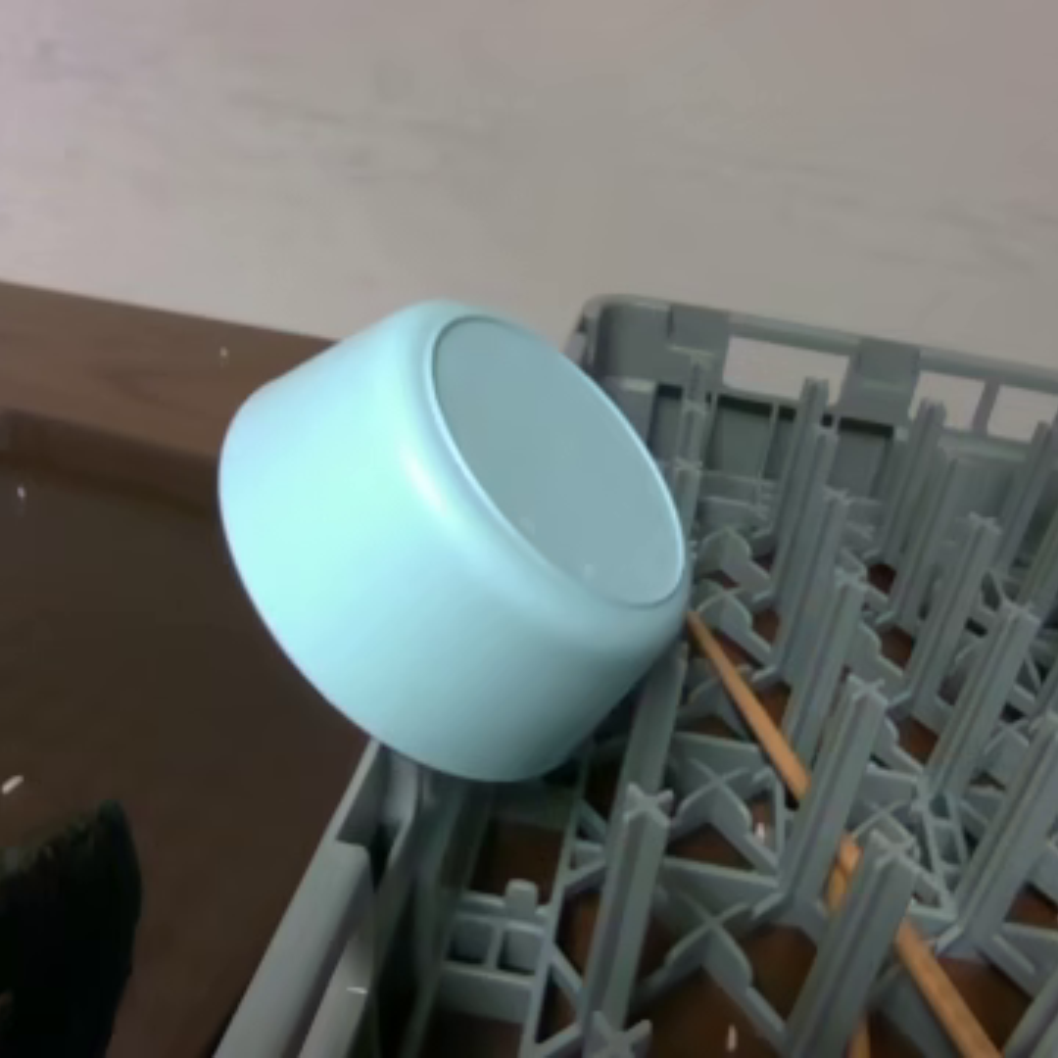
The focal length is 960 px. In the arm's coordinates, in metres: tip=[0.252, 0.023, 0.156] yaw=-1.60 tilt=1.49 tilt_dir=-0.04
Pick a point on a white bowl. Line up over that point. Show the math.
White bowl: pixel (442, 495)
Where the gripper would land: below the picture
Offset right in the picture: about -0.034 m
Offset up in the picture: about 0.095 m
Picture right, in the arm's axes = (cos(yaw), sin(yaw)) = (cos(-1.60), sin(-1.60)) = (-0.029, -1.000)
Picture up, in the arm's axes = (-sin(yaw), cos(yaw)) = (1.000, -0.029)
Move = offset right * picture right + offset up * picture up = -0.034 * (-0.029, -1.000) + 0.095 * (1.000, -0.029) = (0.096, 0.031) m
Goal = tip + move = (0.252, 0.023) + (0.096, 0.031) = (0.348, 0.054) m
Length of the move = sqrt(0.096^2 + 0.031^2) = 0.101 m
Lined up already (within 0.02 m)? 0.101 >= 0.02, so no
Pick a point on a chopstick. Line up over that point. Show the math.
Chopstick: pixel (944, 1000)
Where the gripper would land: below the picture
Offset right in the picture: about 0.096 m
Offset up in the picture: about 0.083 m
Picture right, in the arm's axes = (cos(yaw), sin(yaw)) = (cos(-1.60), sin(-1.60)) = (-0.029, -1.000)
Picture up, in the arm's axes = (-sin(yaw), cos(yaw)) = (1.000, -0.029)
Move = offset right * picture right + offset up * picture up = 0.096 * (-0.029, -1.000) + 0.083 * (1.000, -0.029) = (0.080, -0.098) m
Goal = tip + move = (0.252, 0.023) + (0.080, -0.098) = (0.332, -0.075) m
Length of the move = sqrt(0.080^2 + (-0.098)^2) = 0.127 m
Lined up already (within 0.02 m)? 0.127 >= 0.02, so no
